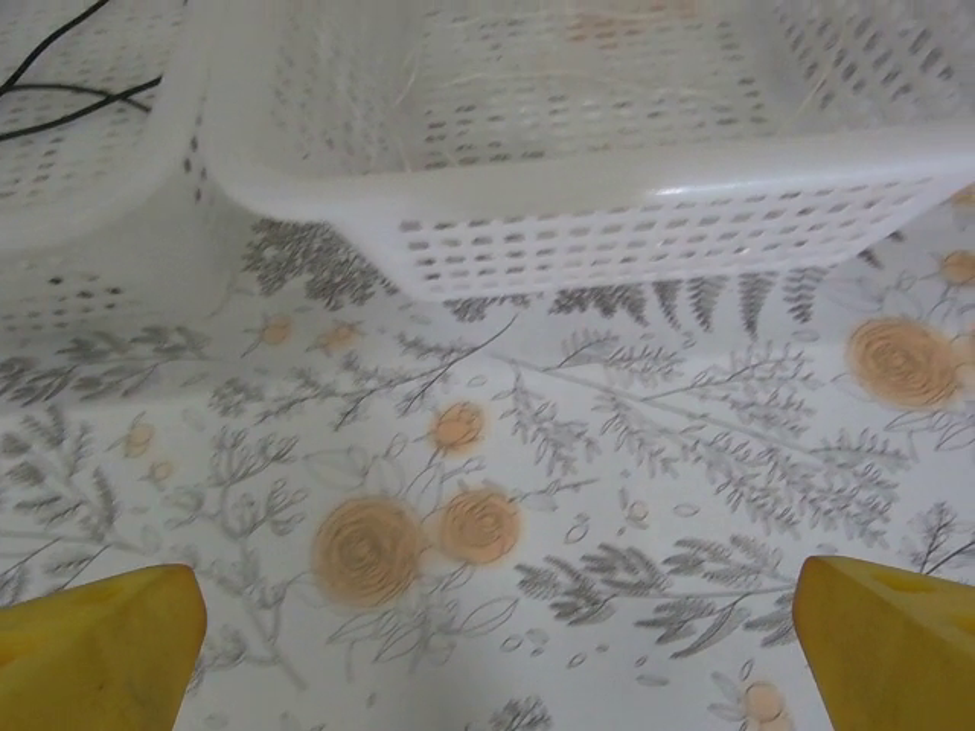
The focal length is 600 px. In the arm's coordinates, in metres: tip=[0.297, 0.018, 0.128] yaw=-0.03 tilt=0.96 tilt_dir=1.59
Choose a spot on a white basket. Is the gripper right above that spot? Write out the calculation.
White basket: at (495, 145)
Going straight down, the gripper lands at: (525, 650)
Gap right in the picture ≈ -0.003 m
Gap up in the picture ≈ 0.224 m
Picture right, in the arm's axes = (cos(yaw), sin(yaw)) = (cos(-0.03), sin(-0.03)) = (1.000, -0.030)
Picture up, in the arm's axes = (-sin(yaw), cos(yaw)) = (0.030, 1.000)
Move = gap right * picture right + gap up * picture up = -0.003 * (1.000, -0.030) + 0.224 * (0.030, 1.000) = (0.004, 0.224) m
Target = tip + move = (0.297, 0.018) + (0.004, 0.224) = (0.301, 0.242) m
Length of the move = sqrt(0.004^2 + 0.224^2) = 0.224 m
Lined up (within 0.02 m)? 0.224 >= 0.02, so no
